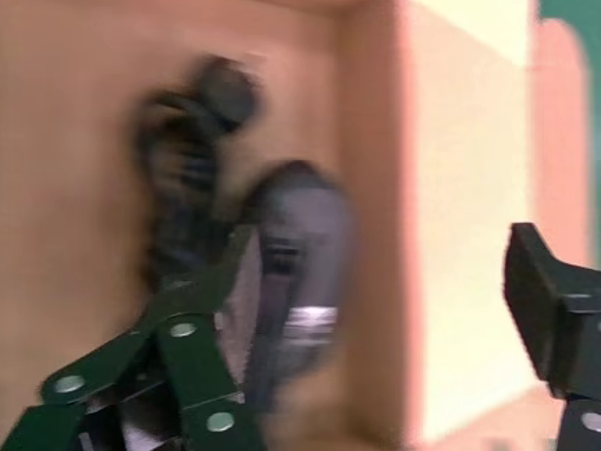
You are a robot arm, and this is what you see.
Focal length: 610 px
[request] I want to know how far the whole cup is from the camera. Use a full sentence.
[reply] I can't tell, because I don't see any whole cup.
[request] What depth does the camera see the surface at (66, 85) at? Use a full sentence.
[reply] The surface at (66, 85) has a depth from the camera of 252 mm.
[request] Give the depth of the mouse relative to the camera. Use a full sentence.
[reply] The range from the camera to the mouse is 263 mm.
